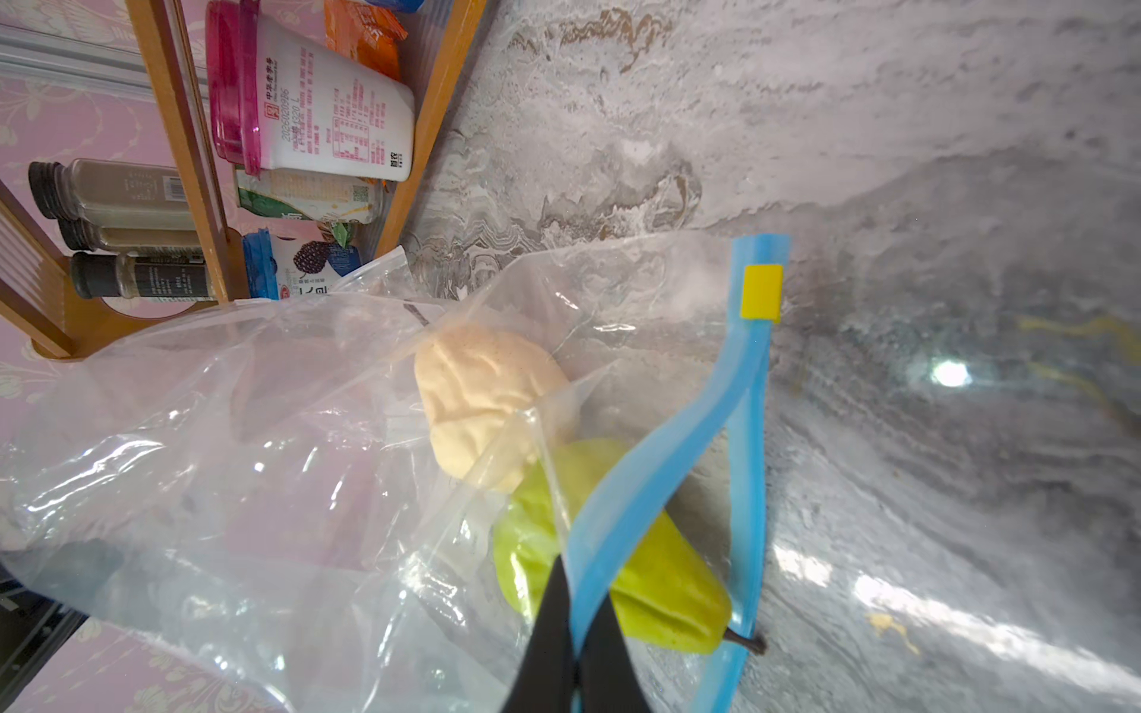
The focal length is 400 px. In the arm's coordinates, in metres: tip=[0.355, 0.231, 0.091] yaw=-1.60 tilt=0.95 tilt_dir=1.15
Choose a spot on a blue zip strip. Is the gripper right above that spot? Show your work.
Blue zip strip: pixel (751, 433)
Going straight down, the gripper lands at: (747, 482)
Error right in the image ≈ 0.002 m
Error up in the image ≈ 0.017 m
Image right, in the arm's axes = (cos(yaw), sin(yaw)) = (cos(-1.60), sin(-1.60)) = (-0.029, -1.000)
Image up, in the arm's axes = (-sin(yaw), cos(yaw)) = (1.000, -0.029)
Move = error right × image right + error up × image up = 0.002 × (-0.029, -1.000) + 0.017 × (1.000, -0.029) = (0.017, -0.002) m
Target = tip + move = (0.355, 0.231) + (0.017, -0.002) = (0.372, 0.229) m
Distance to move = √(0.017² + (-0.002)²) = 0.017 m
Lined up (within 0.02 m)? 0.017 < 0.02, so yes
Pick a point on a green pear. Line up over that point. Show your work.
Green pear: pixel (661, 587)
Going straight down, the gripper lands at: (747, 482)
Error right in the image ≈ -0.011 m
Error up in the image ≈ -0.030 m
Image right, in the arm's axes = (cos(yaw), sin(yaw)) = (cos(-1.60), sin(-1.60)) = (-0.029, -1.000)
Image up, in the arm's axes = (-sin(yaw), cos(yaw)) = (1.000, -0.029)
Move = error right × image right + error up × image up = -0.011 × (-0.029, -1.000) + (-0.030) × (1.000, -0.029) = (-0.030, 0.012) m
Target = tip + move = (0.355, 0.231) + (-0.030, 0.012) = (0.325, 0.243) m
Distance to move = √((-0.030)² + 0.012²) = 0.032 m
Lined up before moving (within 0.02 m)? 0.032 ≥ 0.02, so no
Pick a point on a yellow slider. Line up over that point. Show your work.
Yellow slider: pixel (760, 292)
Going straight down, the gripper lands at: (747, 482)
Error right in the image ≈ 0.009 m
Error up in the image ≈ 0.062 m
Image right, in the arm's axes = (cos(yaw), sin(yaw)) = (cos(-1.60), sin(-1.60)) = (-0.029, -1.000)
Image up, in the arm's axes = (-sin(yaw), cos(yaw)) = (1.000, -0.029)
Move = error right × image right + error up × image up = 0.009 × (-0.029, -1.000) + 0.062 × (1.000, -0.029) = (0.062, -0.011) m
Target = tip + move = (0.355, 0.231) + (0.062, -0.011) = (0.417, 0.220) m
Distance to move = √(0.062² + (-0.011)²) = 0.063 m
Lined up before moving (within 0.02 m)? 0.063 ≥ 0.02, so no
